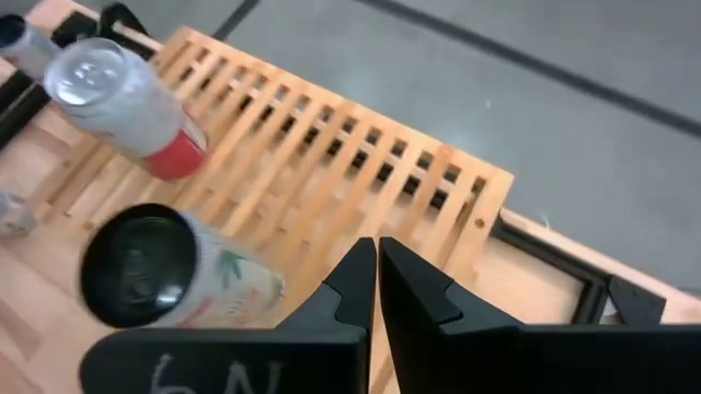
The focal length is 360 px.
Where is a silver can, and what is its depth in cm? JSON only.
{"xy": [18, 220], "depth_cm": 49.1}
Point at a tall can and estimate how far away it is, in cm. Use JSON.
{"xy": [30, 50], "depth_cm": 44.8}
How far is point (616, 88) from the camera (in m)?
1.486
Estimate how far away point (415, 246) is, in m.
0.315
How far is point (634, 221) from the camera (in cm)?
128.3
